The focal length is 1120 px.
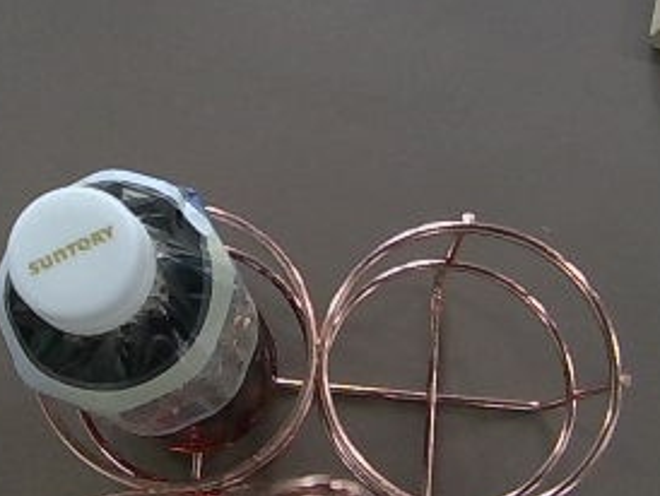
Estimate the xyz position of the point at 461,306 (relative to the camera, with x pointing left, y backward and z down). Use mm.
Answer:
(-51, -453, 23)

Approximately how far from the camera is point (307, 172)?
1.510 ft

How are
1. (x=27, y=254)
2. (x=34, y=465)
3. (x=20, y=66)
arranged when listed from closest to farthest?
1. (x=27, y=254)
2. (x=34, y=465)
3. (x=20, y=66)

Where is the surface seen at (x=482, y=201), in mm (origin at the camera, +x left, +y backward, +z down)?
(-61, -460, -19)

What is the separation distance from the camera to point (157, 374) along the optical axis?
0.983 feet

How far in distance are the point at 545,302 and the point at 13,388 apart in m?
0.214

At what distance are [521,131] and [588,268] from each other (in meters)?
0.061

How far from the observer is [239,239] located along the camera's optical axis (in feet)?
1.496

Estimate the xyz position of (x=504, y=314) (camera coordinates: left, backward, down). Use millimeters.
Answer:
(-68, -452, 26)

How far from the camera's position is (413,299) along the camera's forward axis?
1.484 ft

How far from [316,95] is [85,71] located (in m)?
0.099

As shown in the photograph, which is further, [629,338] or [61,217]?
[629,338]

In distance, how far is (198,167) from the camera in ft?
1.508

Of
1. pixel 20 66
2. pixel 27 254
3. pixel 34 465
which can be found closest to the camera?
pixel 27 254

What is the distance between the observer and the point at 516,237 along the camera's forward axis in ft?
1.485

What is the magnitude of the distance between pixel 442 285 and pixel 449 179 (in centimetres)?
4.4

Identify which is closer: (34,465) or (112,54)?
(34,465)

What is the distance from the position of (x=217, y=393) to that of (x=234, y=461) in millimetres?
91

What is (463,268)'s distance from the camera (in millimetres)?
452

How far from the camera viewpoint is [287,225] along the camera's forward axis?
457 millimetres

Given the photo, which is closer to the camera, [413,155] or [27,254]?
[27,254]

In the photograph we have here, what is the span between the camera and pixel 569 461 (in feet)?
1.453
